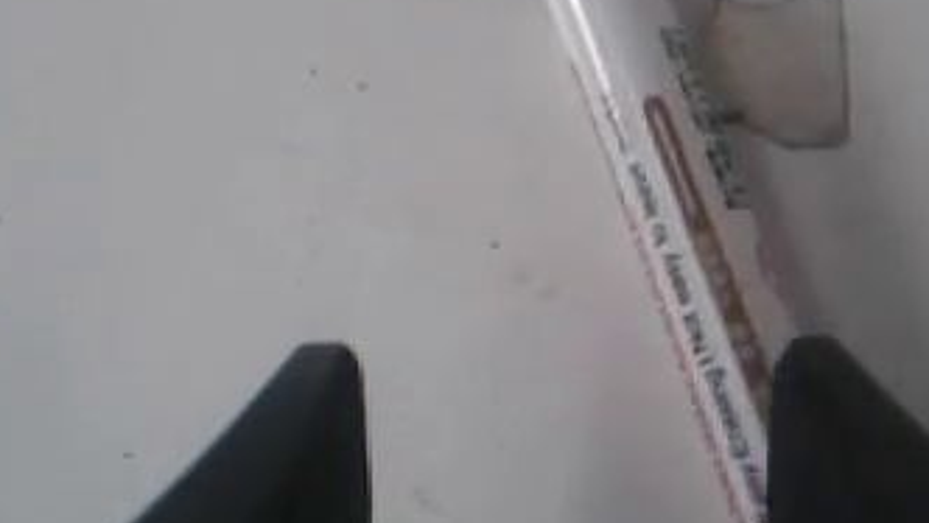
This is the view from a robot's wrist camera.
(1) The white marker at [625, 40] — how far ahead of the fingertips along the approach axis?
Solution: 51 mm.
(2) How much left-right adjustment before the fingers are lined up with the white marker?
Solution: Right: 8 mm.
